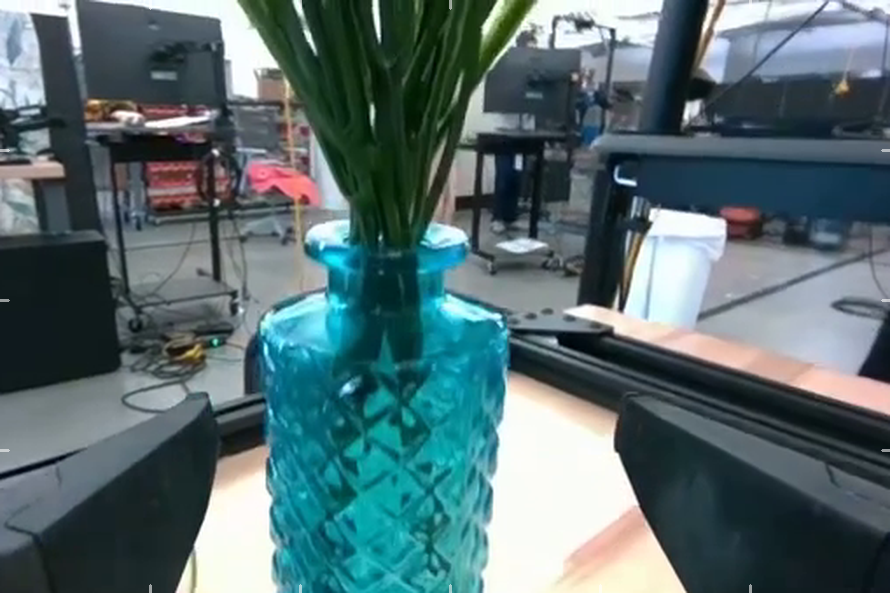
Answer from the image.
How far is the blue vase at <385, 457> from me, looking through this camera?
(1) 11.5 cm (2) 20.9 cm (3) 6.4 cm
(1)
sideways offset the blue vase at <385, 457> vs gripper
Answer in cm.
left: 0.7 cm
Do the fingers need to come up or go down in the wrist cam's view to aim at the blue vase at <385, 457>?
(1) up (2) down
(2)
